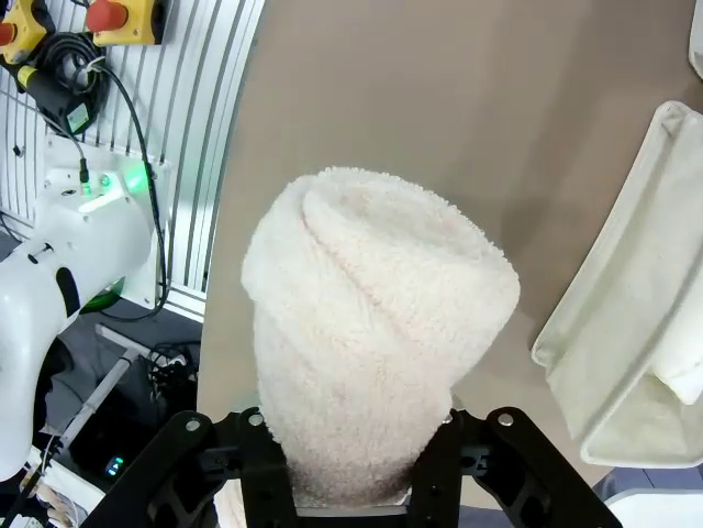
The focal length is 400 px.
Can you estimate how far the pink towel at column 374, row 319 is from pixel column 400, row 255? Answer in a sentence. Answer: The estimated distance from the pink towel at column 374, row 319 to pixel column 400, row 255 is 0.015 metres.
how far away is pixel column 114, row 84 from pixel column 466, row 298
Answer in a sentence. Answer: A straight line from pixel column 466, row 298 to pixel column 114, row 84 would be 0.533 metres long.
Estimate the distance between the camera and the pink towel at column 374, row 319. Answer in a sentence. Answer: The pink towel at column 374, row 319 is at a depth of 0.087 metres.
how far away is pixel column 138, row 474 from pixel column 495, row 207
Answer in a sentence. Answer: The vector from pixel column 495, row 207 to pixel column 138, row 474 has a length of 0.293 metres.
